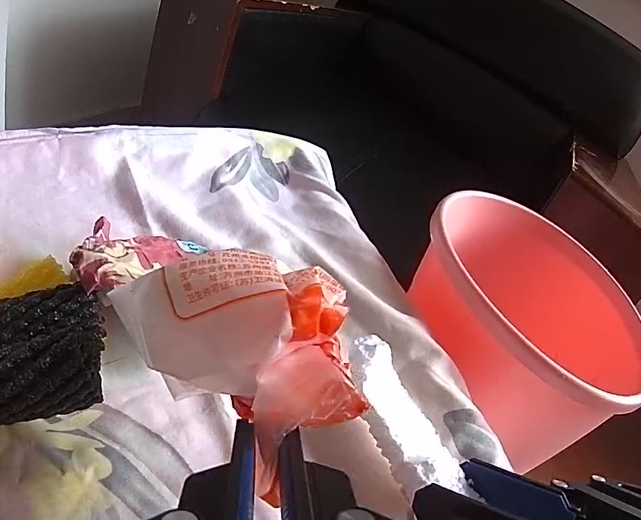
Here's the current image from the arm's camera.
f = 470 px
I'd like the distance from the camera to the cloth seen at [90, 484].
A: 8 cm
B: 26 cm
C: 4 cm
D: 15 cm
D
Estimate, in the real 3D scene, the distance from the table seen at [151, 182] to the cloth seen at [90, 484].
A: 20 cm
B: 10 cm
A
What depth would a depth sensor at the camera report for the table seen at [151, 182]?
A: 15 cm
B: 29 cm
B
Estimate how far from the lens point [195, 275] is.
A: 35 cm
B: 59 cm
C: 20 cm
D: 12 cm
D
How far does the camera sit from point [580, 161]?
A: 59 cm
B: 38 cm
A
